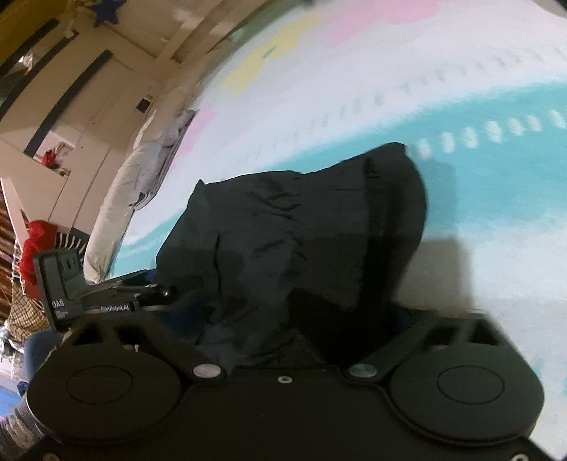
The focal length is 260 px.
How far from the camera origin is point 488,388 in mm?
42

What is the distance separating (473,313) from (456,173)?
7.8cm

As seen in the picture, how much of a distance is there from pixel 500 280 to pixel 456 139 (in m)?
0.090

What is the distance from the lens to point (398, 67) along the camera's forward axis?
0.203 meters

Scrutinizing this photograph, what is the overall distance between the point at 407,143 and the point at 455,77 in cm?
8.3

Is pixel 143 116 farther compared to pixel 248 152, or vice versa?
pixel 143 116

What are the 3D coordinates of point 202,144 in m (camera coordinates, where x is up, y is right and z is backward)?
(0.182, -0.178, -0.497)

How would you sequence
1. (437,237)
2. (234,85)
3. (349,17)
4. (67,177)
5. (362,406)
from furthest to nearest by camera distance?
(67,177)
(234,85)
(349,17)
(437,237)
(362,406)

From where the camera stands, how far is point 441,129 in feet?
0.477

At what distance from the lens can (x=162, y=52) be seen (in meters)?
1.065

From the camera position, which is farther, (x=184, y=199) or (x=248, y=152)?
(x=184, y=199)

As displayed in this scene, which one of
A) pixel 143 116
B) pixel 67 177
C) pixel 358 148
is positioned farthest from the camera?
pixel 143 116

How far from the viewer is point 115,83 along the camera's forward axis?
98.0 cm

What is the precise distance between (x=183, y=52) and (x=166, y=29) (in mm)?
184

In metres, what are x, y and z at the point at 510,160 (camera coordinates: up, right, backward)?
(0.040, 0.120, -0.103)

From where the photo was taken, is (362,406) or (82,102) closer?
(362,406)

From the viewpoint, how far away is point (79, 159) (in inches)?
33.44

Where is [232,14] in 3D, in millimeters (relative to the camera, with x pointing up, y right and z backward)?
(986, -261, -869)

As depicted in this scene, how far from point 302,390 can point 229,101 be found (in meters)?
0.577

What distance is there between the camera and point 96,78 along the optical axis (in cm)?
90.9

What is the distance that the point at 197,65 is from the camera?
997 millimetres

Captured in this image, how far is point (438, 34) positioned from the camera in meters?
0.182
